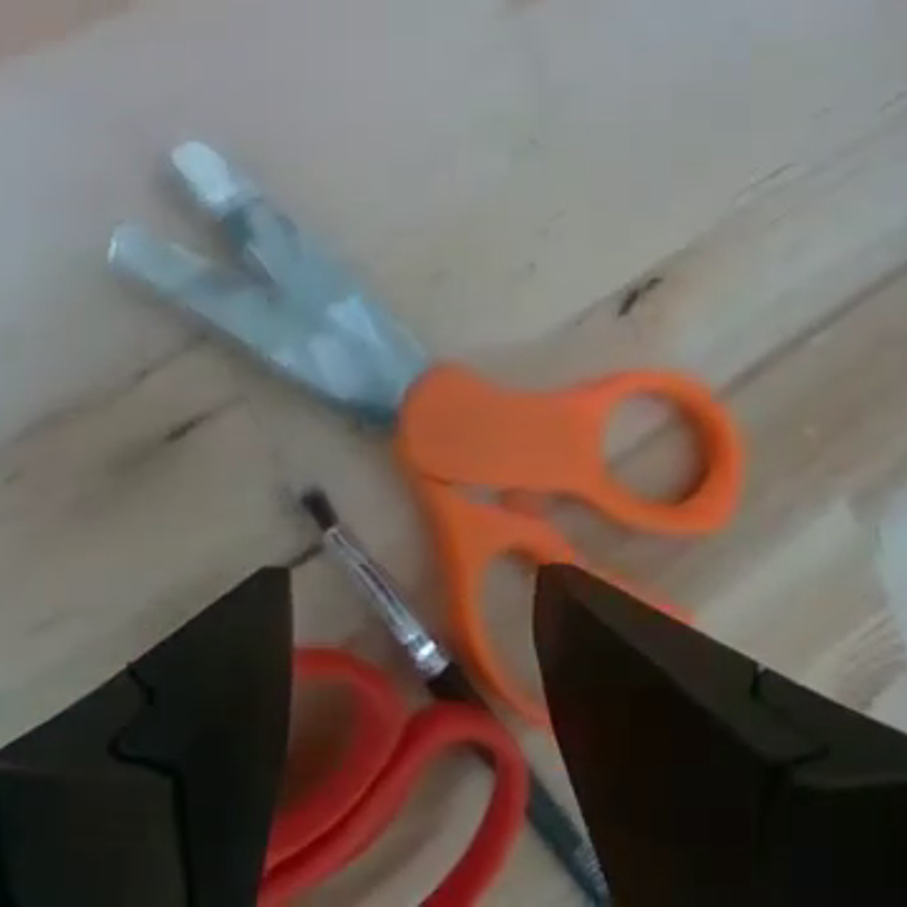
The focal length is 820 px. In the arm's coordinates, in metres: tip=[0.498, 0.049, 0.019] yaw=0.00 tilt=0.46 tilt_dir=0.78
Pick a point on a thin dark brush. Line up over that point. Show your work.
Thin dark brush: pixel (379, 593)
Going straight down, the gripper lands at: (375, 579)
Offset right in the picture ≈ 0.001 m
Offset up in the picture ≈ -0.002 m
Picture right, in the arm's axes = (cos(yaw), sin(yaw)) = (cos(0.00), sin(0.00)) = (1.000, 0.000)
Picture up, in the arm's axes = (-sin(yaw), cos(yaw)) = (0.000, 1.000)
Move = offset right · picture right + offset up · picture up = 0.001 · (1.000, 0.000) + (-0.002) · (0.000, 1.000) = (0.001, -0.002) m
Target = tip + move = (0.498, 0.049) + (0.001, -0.002) = (0.499, 0.047) m
Distance to move = √(0.001² + (-0.002)²) = 0.002 m
Lined up before moving (within 0.02 m)? 0.002 < 0.02, so yes
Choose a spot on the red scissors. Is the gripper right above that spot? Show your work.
Red scissors: pixel (386, 774)
Going straight down, the gripper lands at: (375, 579)
Offset right in the picture ≈ -0.001 m
Offset up in the picture ≈ -0.028 m
Picture right, in the arm's axes = (cos(yaw), sin(yaw)) = (cos(0.00), sin(0.00)) = (1.000, 0.000)
Picture up, in the arm's axes = (-sin(yaw), cos(yaw)) = (0.000, 1.000)
Move = offset right · picture right + offset up · picture up = -0.001 · (1.000, 0.000) + (-0.028) · (0.000, 1.000) = (-0.001, -0.028) m
Target = tip + move = (0.498, 0.049) + (-0.001, -0.028) = (0.497, 0.021) m
Distance to move = √((-0.001)² + (-0.028)²) = 0.028 m
Lined up (within 0.02 m)? 0.028 ≥ 0.02, so no
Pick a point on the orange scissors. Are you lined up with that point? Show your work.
Orange scissors: pixel (542, 472)
Going straight down, the gripper lands at: (375, 579)
Offset right in the picture ≈ 0.029 m
Offset up in the picture ≈ 0.016 m
Picture right, in the arm's axes = (cos(yaw), sin(yaw)) = (cos(0.00), sin(0.00)) = (1.000, 0.000)
Picture up, in the arm's axes = (-sin(yaw), cos(yaw)) = (0.000, 1.000)
Move = offset right · picture right + offset up · picture up = 0.029 · (1.000, 0.000) + 0.016 · (0.000, 1.000) = (0.029, 0.016) m
Target = tip + move = (0.498, 0.049) + (0.029, 0.016) = (0.527, 0.065) m
Distance to move = √(0.029² + 0.016²) = 0.033 m
Lined up (within 0.02 m)? 0.033 ≥ 0.02, so no
